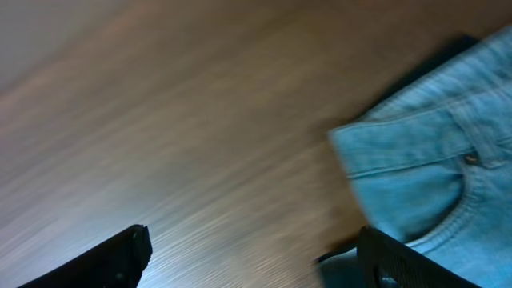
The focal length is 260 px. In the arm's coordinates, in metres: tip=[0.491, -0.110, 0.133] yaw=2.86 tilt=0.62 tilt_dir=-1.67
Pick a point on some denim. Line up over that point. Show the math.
Denim: at (424, 151)
Where the gripper would land: (274, 210)
Gap right in the image ≈ 0.115 m
Gap up in the image ≈ 0.046 m
Image right, in the arm's axes = (cos(yaw), sin(yaw)) = (cos(2.86), sin(2.86)) = (-0.961, 0.278)
Image up, in the arm's axes = (-sin(yaw), cos(yaw)) = (-0.278, -0.961)
Move = gap right · image right + gap up · image up = 0.115 · (-0.961, 0.278) + 0.046 · (-0.278, -0.961) = (-0.123, -0.012) m
New position = tip + move = (0.491, -0.110) + (-0.123, -0.012) = (0.368, -0.122) m
Length of the move = √((-0.123)² + (-0.012)²) = 0.124 m
Lined up already (within 0.02 m)? 0.124 ≥ 0.02, so no
